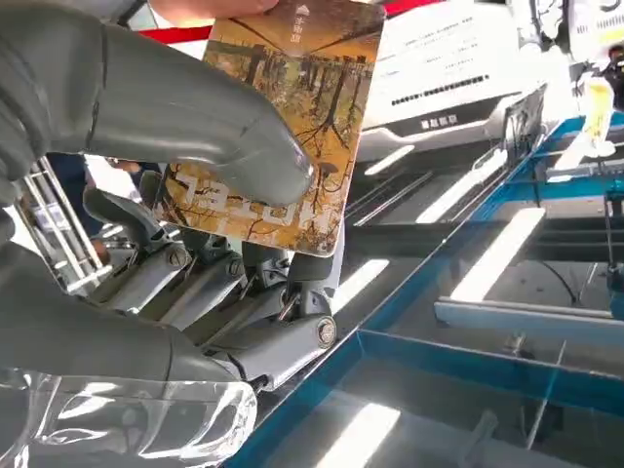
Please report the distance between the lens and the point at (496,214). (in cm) 398
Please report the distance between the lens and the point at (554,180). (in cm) 410
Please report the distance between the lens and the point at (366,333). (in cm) 261
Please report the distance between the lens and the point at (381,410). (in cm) 215
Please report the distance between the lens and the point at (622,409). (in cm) 196
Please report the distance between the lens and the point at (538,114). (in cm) 489
